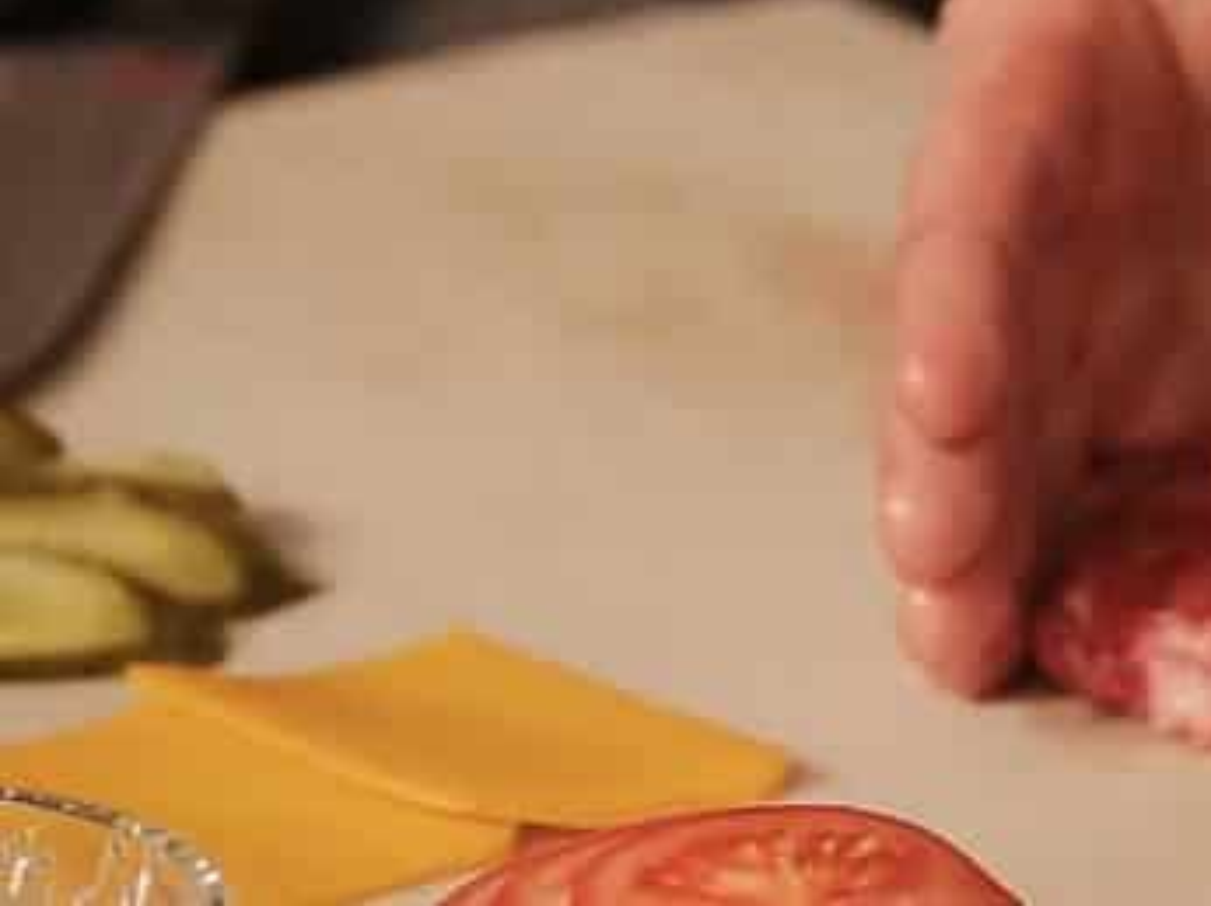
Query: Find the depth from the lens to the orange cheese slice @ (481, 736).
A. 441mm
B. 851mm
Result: B
